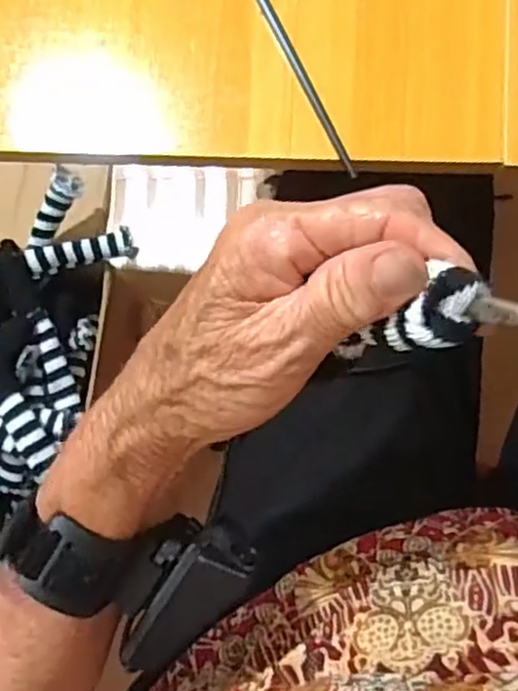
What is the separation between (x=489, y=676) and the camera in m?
0.273

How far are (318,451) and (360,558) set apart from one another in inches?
2.61

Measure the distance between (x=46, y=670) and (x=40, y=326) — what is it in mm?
364

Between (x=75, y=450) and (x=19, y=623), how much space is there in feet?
0.236

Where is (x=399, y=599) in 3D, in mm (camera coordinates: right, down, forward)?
(63, 113, 307)

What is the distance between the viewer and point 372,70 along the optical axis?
13.94 inches

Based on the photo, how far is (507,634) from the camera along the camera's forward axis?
0.287 m

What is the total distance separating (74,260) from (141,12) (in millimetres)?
269

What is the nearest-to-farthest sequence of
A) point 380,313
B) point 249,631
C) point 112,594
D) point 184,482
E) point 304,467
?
point 380,313, point 112,594, point 249,631, point 304,467, point 184,482

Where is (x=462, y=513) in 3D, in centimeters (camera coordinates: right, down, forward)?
(10.9, 9.0, 36.8)

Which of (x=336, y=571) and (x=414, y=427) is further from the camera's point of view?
(x=414, y=427)

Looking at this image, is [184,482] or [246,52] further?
[184,482]

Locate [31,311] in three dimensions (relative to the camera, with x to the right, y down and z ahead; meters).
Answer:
(-0.194, -0.029, 0.593)

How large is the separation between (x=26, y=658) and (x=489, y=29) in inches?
13.95

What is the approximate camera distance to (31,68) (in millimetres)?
371

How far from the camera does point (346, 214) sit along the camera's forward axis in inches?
8.15

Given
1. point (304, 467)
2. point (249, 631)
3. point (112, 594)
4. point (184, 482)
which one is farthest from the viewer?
point (184, 482)

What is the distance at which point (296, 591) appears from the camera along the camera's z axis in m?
0.340

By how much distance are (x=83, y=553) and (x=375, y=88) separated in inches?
10.29

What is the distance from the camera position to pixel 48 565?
25.5cm

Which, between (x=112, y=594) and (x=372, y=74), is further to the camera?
(x=372, y=74)

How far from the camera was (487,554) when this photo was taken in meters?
0.318

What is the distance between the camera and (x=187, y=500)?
0.486 meters
